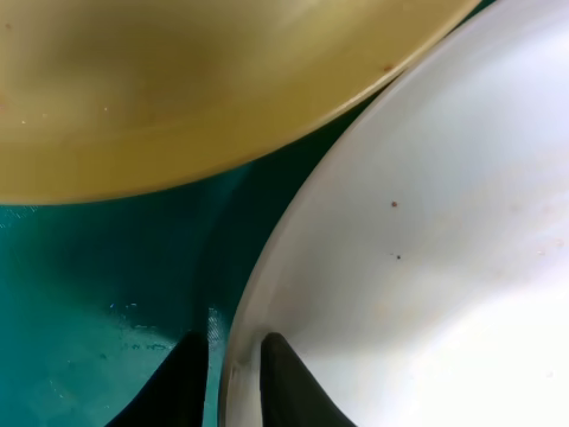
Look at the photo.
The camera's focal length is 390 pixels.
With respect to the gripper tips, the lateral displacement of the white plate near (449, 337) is 0.059 m to the right.
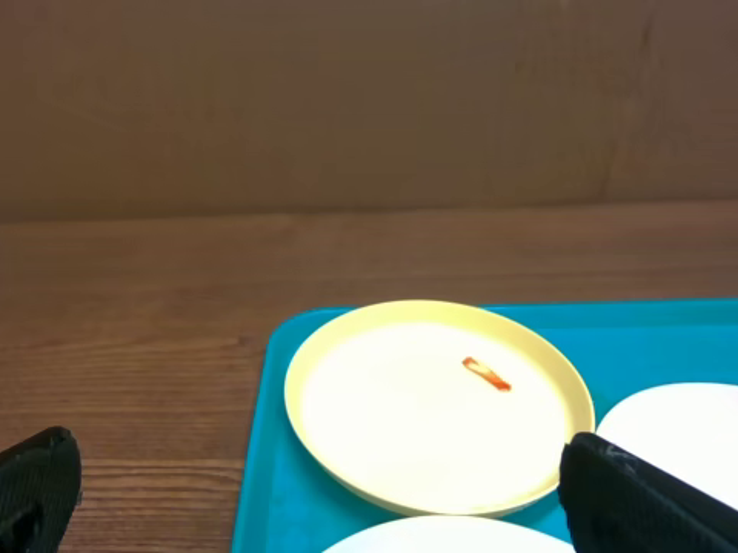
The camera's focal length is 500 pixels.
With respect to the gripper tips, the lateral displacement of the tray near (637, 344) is 0.237 m to the right.
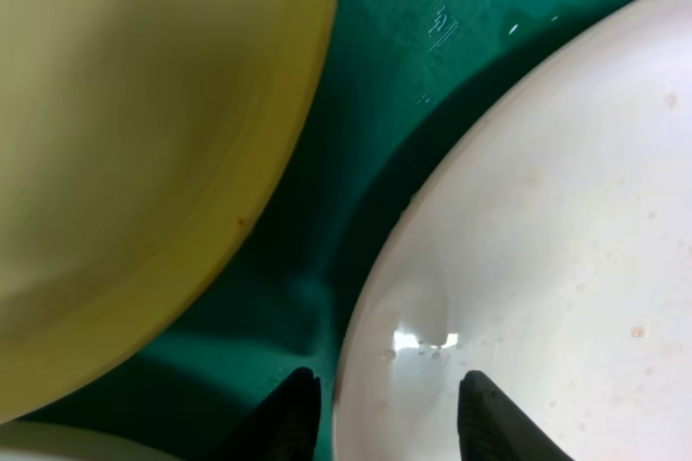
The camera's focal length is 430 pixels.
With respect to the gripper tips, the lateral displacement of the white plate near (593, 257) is 0.054 m to the right.
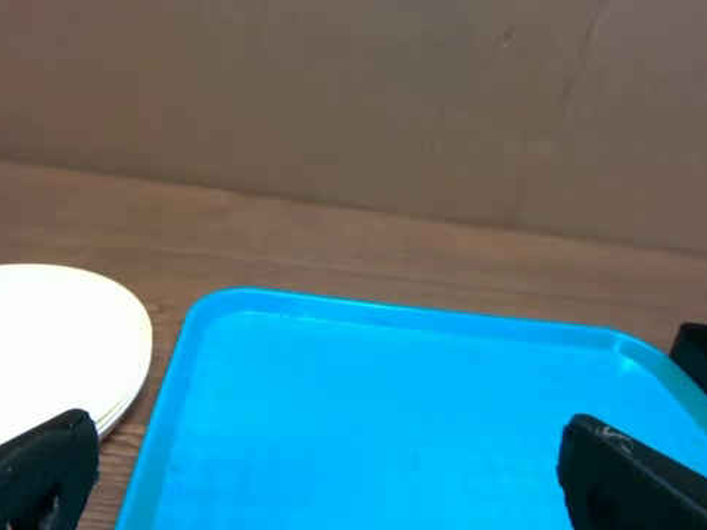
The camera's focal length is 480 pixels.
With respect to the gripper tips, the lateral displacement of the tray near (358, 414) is 0.020 m to the right.
